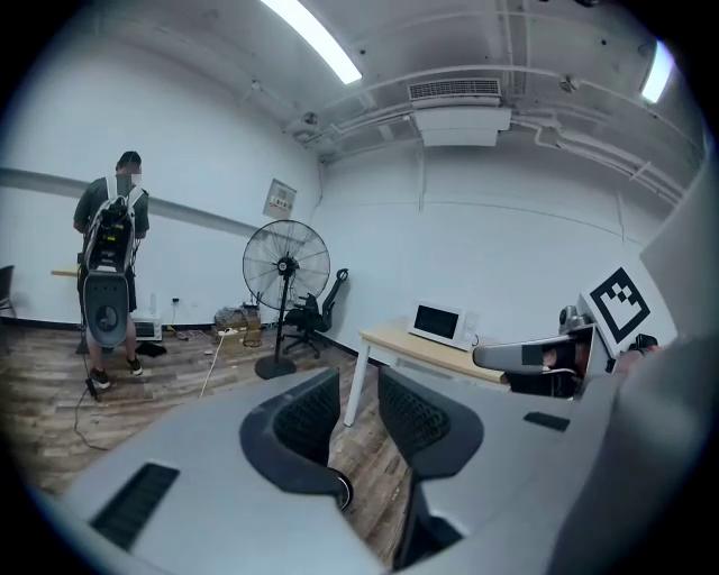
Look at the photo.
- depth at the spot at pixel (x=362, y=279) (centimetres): 238.4
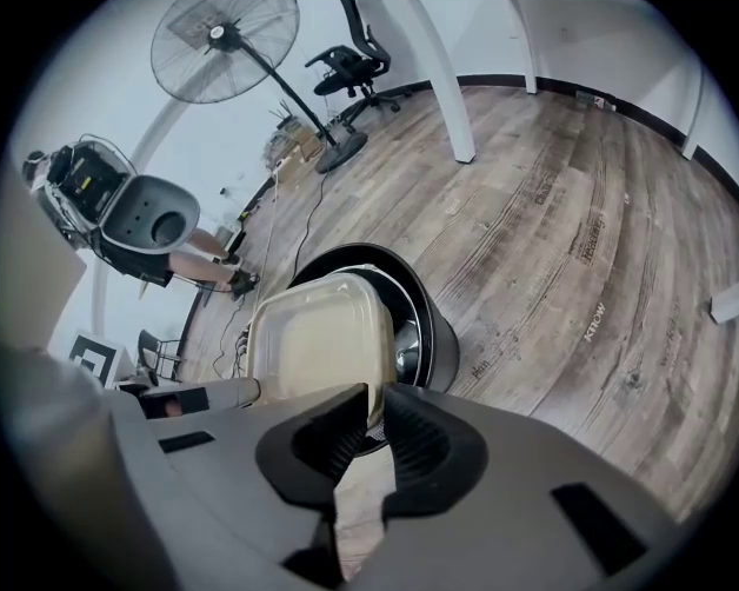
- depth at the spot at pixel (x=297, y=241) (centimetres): 85.1
